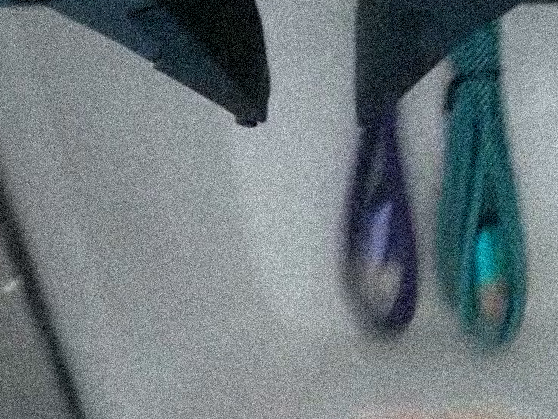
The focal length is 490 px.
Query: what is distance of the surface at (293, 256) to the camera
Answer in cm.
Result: around 17.9 cm
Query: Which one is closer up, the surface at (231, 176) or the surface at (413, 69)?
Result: the surface at (413, 69)
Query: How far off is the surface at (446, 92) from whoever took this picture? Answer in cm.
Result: around 14.6 cm
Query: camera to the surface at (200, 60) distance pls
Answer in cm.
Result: around 7.6 cm
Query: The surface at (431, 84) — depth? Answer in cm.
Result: around 15.0 cm
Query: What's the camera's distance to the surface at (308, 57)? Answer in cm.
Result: around 16.5 cm
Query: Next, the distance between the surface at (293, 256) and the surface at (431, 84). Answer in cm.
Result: around 7.7 cm
